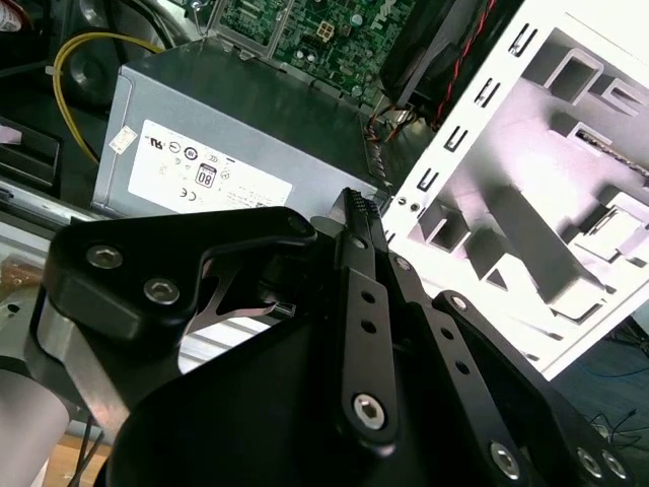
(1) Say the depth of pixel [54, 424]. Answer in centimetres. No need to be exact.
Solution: Around 39 cm.
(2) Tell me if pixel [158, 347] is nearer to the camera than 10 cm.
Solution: yes
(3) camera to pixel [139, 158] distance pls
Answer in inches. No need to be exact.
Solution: Around 8 in.
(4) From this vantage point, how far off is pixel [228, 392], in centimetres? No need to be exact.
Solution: Approximately 7 cm.
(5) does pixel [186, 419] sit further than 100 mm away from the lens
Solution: no
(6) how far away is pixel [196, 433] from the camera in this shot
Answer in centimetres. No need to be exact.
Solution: Roughly 6 cm.
